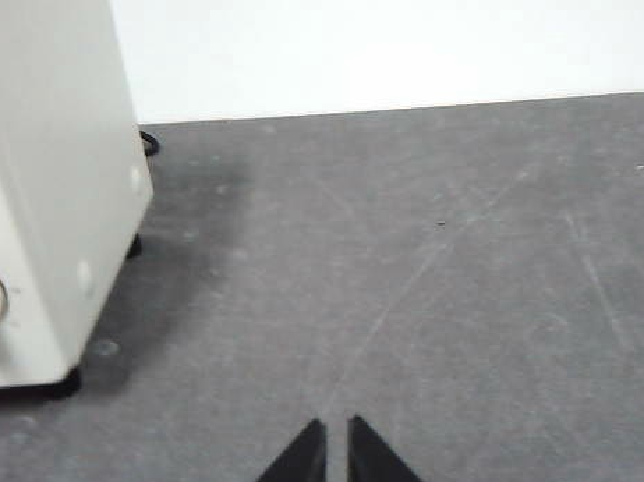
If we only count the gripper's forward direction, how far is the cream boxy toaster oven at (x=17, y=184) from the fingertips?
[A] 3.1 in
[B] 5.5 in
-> B
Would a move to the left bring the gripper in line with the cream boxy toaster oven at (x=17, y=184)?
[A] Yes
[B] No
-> A
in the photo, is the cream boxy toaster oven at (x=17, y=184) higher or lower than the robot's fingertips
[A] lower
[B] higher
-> B
